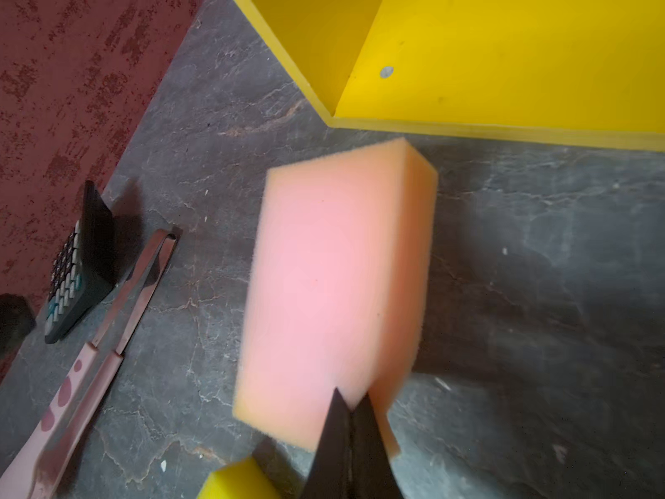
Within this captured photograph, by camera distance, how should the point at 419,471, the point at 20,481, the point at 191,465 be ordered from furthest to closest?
1. the point at 20,481
2. the point at 191,465
3. the point at 419,471

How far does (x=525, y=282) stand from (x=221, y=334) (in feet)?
0.66

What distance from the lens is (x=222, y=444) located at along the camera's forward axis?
0.19 m

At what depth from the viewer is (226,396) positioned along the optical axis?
200 mm

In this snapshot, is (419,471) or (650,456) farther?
(419,471)

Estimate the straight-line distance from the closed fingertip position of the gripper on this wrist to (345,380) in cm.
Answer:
1.1

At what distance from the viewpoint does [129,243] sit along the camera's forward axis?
0.33 m

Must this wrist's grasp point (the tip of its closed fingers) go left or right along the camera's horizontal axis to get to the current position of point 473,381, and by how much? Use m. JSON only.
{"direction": "right", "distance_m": 0.063}

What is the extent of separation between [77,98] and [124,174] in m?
0.14

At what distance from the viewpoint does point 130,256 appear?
31.9cm

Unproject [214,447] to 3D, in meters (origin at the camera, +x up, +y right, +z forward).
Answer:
(-0.123, -0.078, 0.193)

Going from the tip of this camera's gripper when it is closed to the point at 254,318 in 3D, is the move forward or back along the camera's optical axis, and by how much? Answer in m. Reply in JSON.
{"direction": "forward", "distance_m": 0.027}

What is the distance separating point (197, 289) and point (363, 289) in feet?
0.66

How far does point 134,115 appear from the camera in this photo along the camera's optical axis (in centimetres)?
47.1

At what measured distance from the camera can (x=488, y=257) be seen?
0.462 feet

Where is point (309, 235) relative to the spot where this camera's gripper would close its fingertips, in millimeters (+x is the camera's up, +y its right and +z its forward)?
(53, -12, 16)

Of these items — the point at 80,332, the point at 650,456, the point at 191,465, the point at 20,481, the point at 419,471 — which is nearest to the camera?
the point at 650,456

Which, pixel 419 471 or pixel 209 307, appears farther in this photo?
pixel 209 307

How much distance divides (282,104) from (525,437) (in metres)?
0.28

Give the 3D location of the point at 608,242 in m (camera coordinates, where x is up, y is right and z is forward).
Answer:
(0.003, 0.122, 0.118)

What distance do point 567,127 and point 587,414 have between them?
0.12m

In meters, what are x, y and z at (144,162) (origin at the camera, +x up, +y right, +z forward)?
(0.106, -0.244, 0.374)

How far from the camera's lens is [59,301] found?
12.75 inches

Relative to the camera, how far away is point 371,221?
95 millimetres

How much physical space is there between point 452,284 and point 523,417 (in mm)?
60

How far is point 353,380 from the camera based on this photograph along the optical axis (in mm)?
88
